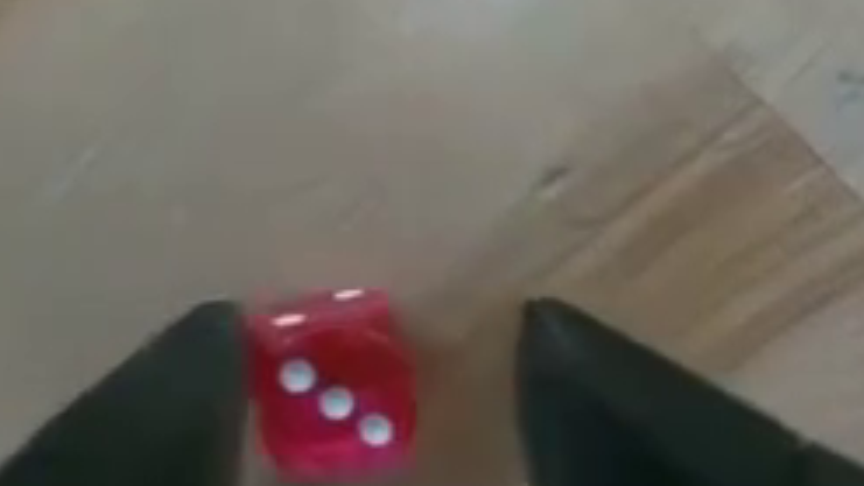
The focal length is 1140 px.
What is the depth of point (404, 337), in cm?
11.0
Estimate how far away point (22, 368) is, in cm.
11.0
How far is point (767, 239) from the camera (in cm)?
11.2
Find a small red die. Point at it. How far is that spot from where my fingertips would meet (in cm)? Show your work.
Where the fingertips would meet: pixel (391, 343), depth ≈ 11.0 cm
Small red die: pixel (334, 375), depth ≈ 10.5 cm
Ahead = object depth - fingertip depth = 10.5 - 11.0 = -0.5 cm
Right of the fingertips ≈ -0.6 cm
Down from the fingertips ≈ 0.2 cm
Straight-line distance = √(ahead² + right² + down²) = √((-0.5)² + (-0.6)² + 0.2²) = 0.8 cm
